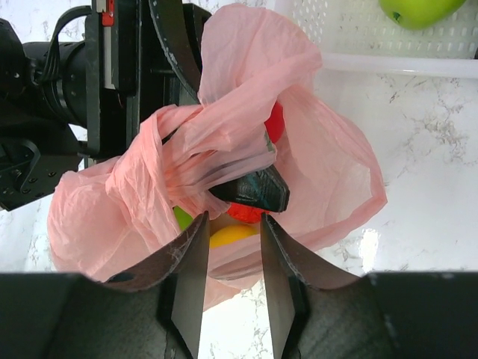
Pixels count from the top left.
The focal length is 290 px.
If this photo were flipped left to right, which half would the part of the plastic bag at column 112, row 217 appear in, left or right? -> right
In the picture, is moving to the white basket at column 357, row 39 from the centre a move towards or away from the left edge? -> away from
